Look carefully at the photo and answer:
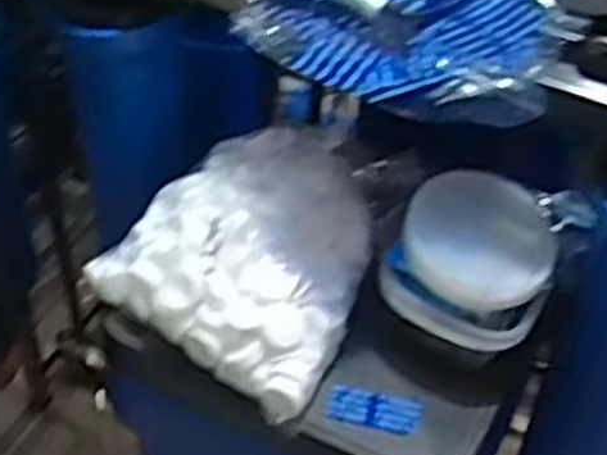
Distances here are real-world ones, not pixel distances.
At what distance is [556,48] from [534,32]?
1.9 centimetres

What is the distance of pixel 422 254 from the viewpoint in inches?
30.76

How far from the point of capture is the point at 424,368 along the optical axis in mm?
815

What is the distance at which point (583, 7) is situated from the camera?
737 mm

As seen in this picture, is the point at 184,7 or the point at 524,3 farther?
the point at 184,7

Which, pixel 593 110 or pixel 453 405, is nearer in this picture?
pixel 593 110

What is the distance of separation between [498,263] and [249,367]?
0.20m

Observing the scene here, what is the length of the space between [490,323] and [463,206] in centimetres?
9.1

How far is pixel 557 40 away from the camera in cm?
71.1

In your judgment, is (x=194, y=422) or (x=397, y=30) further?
(x=194, y=422)

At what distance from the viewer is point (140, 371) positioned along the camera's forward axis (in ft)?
2.74

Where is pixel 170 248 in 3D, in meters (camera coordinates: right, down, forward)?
(-0.105, 0.016, 0.796)

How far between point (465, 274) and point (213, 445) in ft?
0.86

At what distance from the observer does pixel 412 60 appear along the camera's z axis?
0.69m

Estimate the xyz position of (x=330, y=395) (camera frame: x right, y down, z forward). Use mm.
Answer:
(20, 130, 803)

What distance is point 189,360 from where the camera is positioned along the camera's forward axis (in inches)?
31.54

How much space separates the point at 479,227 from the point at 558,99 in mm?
139

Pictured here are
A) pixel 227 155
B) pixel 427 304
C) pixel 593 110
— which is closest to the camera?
pixel 593 110

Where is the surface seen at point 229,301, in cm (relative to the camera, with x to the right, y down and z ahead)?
(-5.7, 5.6, 77.4)

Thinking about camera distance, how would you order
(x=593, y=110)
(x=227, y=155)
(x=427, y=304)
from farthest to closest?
(x=227, y=155), (x=427, y=304), (x=593, y=110)

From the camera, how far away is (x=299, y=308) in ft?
2.57

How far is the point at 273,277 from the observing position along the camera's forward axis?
30.66 inches

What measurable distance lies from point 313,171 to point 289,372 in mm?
162
